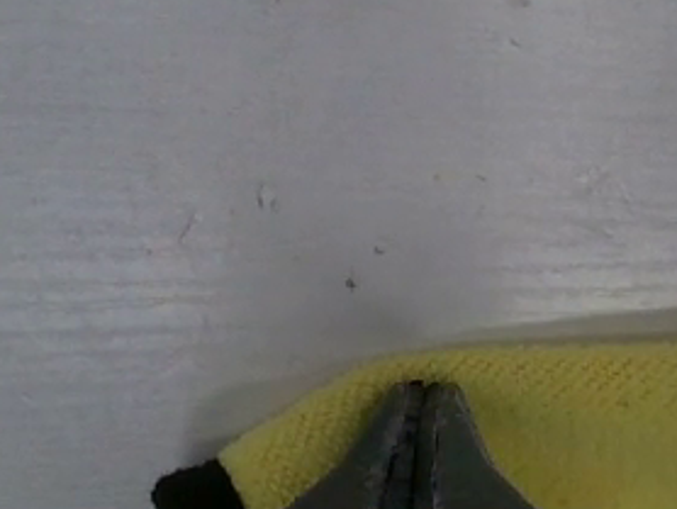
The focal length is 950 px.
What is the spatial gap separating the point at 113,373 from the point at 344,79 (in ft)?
0.189

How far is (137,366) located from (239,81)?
4.7cm

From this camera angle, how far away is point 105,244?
0.147 metres

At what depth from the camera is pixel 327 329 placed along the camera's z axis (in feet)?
0.491

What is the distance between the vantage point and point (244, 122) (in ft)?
0.464

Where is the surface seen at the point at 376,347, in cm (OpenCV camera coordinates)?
(0.6, 1.4, 15.0)

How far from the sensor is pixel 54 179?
0.473 ft

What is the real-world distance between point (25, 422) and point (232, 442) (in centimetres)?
3.1

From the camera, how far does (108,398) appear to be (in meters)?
0.153

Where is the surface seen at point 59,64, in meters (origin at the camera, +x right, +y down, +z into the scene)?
(-0.039, -0.027, 0.140)

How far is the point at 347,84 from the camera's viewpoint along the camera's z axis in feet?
0.458

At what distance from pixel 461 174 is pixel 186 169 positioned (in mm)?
40

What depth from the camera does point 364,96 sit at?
0.140 m

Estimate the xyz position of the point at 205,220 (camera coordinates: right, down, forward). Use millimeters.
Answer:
(-19, -5, 145)

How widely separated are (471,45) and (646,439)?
0.225ft

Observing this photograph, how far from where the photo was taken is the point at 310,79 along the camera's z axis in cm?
13.9

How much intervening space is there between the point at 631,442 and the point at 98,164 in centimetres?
9.2

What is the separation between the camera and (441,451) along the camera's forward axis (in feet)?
0.362
